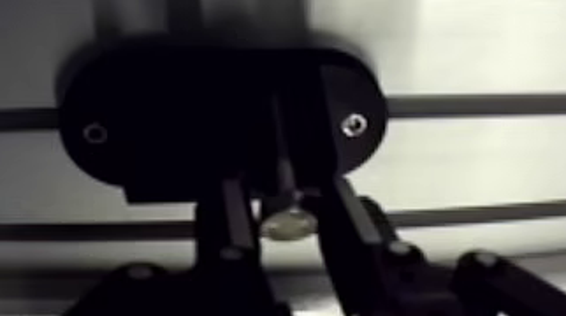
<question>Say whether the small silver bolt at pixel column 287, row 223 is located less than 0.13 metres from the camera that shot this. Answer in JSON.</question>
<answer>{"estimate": false}</answer>
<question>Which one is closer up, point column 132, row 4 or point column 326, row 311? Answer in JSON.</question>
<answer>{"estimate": "point column 132, row 4"}</answer>
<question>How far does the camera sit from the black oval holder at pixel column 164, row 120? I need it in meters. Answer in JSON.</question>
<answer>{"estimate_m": 0.202}</answer>
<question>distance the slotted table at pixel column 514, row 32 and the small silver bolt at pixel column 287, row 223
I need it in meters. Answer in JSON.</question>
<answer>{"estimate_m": 0.101}</answer>
